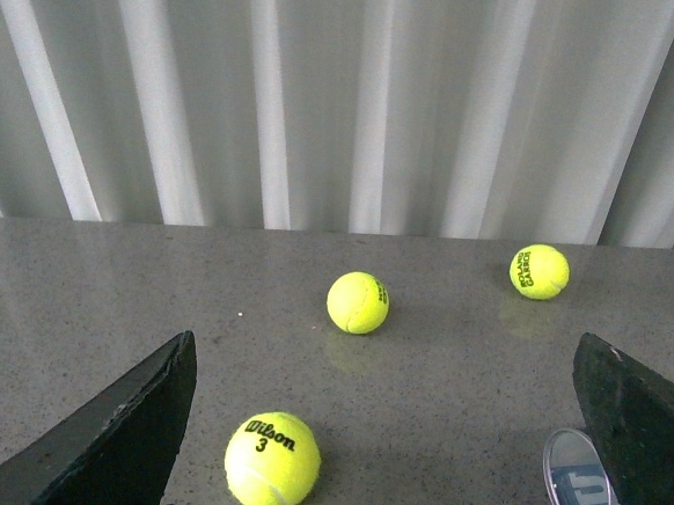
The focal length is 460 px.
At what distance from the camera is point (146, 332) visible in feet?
1.63

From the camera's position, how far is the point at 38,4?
0.53 m

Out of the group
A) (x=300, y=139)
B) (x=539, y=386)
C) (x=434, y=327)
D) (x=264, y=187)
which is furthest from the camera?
(x=264, y=187)

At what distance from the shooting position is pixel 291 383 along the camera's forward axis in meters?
0.45

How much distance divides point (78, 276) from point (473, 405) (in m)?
0.49

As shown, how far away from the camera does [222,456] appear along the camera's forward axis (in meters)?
0.38

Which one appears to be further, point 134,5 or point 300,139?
point 300,139

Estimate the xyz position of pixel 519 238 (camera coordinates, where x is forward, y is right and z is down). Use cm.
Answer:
(74.1, 29.4, -2.3)

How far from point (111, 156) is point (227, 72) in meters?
0.22

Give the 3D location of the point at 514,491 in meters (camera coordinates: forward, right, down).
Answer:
(0.361, 0.141, 0.189)

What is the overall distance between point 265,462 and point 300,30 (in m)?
0.49

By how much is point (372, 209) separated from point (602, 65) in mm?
354

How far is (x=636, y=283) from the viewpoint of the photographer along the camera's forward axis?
0.64 metres

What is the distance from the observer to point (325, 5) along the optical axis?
22.22 inches

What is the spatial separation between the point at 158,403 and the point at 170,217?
2.203 feet

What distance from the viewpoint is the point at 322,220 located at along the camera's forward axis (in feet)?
2.40

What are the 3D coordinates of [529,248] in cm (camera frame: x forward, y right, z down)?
(57.9, 24.2, -0.5)

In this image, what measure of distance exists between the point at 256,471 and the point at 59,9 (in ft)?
1.88

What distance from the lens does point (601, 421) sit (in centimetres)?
9.0

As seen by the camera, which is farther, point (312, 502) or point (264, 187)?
point (264, 187)

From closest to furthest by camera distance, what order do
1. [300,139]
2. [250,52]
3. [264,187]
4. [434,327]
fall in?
[434,327]
[250,52]
[300,139]
[264,187]

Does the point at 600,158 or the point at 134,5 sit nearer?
the point at 134,5

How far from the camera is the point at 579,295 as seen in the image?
0.60 metres
